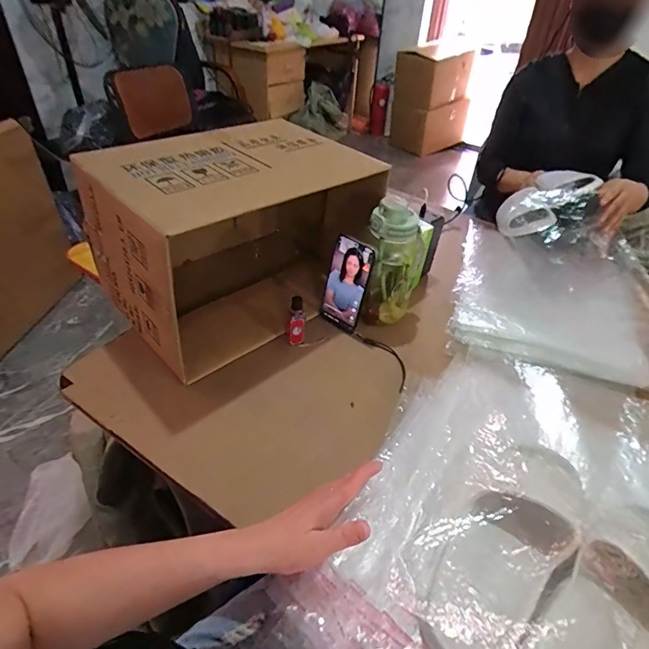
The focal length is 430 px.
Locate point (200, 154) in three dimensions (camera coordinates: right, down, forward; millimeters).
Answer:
(-181, -248, 624)

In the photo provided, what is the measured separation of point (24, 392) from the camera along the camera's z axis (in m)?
1.51

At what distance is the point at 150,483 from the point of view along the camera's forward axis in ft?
2.94

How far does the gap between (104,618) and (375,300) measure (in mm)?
568

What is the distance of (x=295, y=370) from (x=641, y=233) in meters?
1.01

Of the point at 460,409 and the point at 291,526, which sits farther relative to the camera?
the point at 460,409

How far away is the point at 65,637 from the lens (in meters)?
0.36

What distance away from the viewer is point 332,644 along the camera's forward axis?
1.302 ft

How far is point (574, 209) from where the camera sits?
0.89 meters

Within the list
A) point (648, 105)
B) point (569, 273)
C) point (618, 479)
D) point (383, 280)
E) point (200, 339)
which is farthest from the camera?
point (648, 105)

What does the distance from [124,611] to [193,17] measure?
99.25 inches

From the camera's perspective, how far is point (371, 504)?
0.49 m

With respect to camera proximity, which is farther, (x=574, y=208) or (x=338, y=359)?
(x=574, y=208)

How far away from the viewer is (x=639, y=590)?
0.38 m

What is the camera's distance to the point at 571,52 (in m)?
1.04

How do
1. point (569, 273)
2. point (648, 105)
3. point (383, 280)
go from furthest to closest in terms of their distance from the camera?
point (648, 105) → point (569, 273) → point (383, 280)

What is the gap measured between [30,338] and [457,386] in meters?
1.75

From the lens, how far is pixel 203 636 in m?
0.51

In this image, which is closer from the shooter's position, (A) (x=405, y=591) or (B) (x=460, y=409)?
(A) (x=405, y=591)

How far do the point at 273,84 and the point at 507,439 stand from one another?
2.66 metres

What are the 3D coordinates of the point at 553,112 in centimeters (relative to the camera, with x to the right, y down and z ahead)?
(59.3, -54.9, 110.7)

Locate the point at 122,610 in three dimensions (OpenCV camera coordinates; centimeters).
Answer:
(-17.7, 25.1, 37.5)

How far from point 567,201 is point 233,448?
2.710ft
